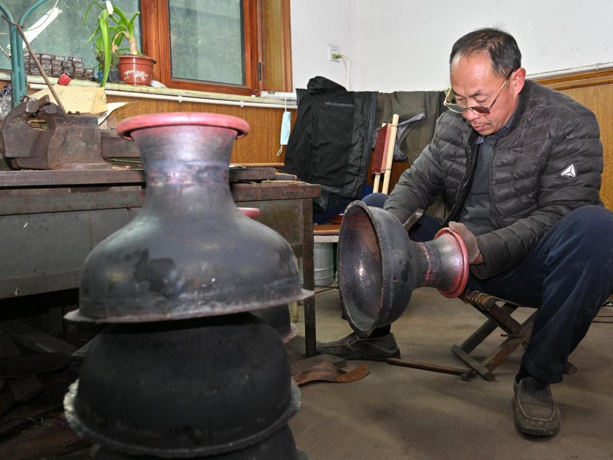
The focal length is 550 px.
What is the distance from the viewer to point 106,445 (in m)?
0.96

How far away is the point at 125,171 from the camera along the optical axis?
1723mm

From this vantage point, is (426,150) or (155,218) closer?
(155,218)

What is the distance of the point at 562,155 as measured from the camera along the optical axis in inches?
84.3

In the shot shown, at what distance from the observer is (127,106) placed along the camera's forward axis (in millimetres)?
3895

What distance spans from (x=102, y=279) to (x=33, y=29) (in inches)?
101

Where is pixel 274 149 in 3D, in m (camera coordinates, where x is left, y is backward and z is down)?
(0.28, -4.80, -0.71)

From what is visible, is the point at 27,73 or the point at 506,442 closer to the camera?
the point at 506,442

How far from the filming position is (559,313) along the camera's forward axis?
1.87 m

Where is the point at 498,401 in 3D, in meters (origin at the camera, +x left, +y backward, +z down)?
(-0.77, -2.19, 0.69)

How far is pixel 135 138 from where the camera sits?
108cm

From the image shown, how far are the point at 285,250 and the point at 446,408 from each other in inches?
54.5

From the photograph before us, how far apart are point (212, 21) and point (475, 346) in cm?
342

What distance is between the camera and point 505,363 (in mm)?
2668

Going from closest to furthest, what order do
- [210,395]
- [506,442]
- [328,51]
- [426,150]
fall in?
[210,395]
[506,442]
[426,150]
[328,51]

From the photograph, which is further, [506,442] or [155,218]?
[506,442]

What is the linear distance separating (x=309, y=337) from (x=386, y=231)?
1355 mm

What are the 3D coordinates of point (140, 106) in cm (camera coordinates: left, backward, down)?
(124, -407, -92)

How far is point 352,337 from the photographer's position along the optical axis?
2751 mm

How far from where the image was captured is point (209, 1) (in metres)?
4.57

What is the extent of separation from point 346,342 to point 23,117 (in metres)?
1.77

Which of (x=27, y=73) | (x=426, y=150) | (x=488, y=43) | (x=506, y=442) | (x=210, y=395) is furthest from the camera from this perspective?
(x=27, y=73)

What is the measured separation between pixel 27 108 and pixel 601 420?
2.23 meters
